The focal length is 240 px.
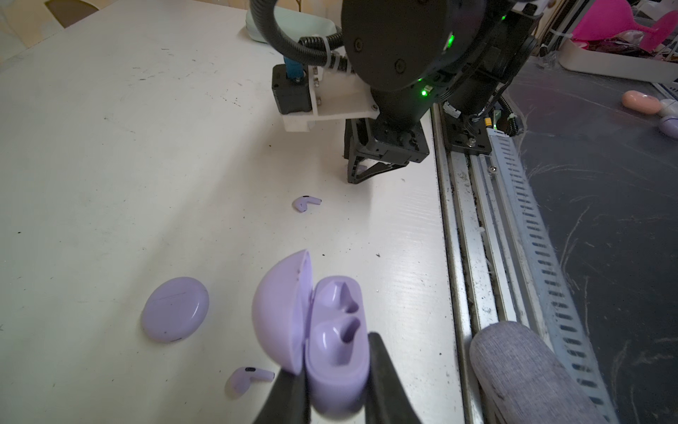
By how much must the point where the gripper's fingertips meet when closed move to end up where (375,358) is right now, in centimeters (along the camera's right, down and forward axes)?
(1.3, -0.6, -1.7)

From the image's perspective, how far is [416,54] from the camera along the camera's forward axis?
0.379 feet

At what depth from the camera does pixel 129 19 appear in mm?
494

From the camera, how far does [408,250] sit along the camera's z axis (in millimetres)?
271

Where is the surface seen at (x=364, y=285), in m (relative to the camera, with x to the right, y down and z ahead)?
(0.026, 0.072, 0.245)

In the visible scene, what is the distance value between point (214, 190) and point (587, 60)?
79.9 centimetres

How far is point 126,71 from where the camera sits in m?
0.399

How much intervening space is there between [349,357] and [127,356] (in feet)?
0.740

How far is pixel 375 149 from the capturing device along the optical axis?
0.211 metres

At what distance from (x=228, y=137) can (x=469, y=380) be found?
0.384 m

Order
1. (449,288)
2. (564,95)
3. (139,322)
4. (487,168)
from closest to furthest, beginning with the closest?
(139,322) < (449,288) < (487,168) < (564,95)

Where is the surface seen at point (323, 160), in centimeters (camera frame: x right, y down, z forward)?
(-2.1, -6.5, 33.2)

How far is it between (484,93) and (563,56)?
0.405 metres

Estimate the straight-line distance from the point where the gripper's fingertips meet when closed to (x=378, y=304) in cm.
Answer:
15.2

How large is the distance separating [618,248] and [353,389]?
1.343ft

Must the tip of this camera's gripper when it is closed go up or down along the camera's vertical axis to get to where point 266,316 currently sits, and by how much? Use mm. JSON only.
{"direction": "up", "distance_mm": 20}

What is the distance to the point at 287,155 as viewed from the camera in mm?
331

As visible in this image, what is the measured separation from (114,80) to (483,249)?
59.4 centimetres

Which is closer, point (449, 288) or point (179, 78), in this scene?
point (449, 288)

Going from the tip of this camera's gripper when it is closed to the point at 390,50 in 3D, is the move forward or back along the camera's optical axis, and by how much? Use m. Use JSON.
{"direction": "forward", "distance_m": 0.028}

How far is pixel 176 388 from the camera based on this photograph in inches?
7.36

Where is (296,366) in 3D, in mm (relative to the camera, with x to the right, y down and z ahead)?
(-12, 43, 70)

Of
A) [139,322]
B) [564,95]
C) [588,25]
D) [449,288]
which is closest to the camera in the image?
[139,322]

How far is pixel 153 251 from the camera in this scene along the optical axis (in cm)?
24.3

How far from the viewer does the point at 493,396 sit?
0.186 metres

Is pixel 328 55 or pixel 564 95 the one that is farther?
pixel 564 95

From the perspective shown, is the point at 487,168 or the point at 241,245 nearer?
the point at 241,245
